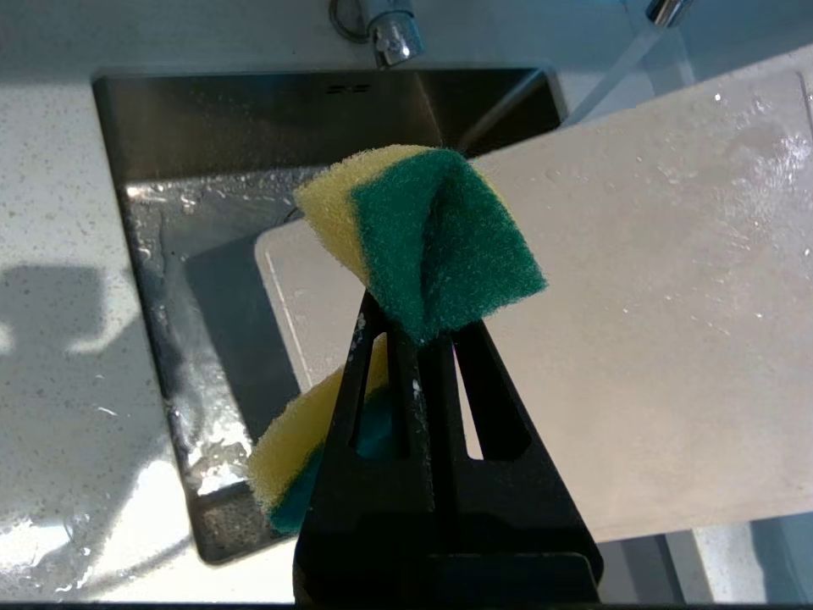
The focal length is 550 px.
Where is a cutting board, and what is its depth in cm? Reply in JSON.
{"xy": [683, 354], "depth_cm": 25.2}
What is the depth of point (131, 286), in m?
0.425
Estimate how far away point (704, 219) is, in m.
0.246
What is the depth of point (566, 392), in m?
0.261
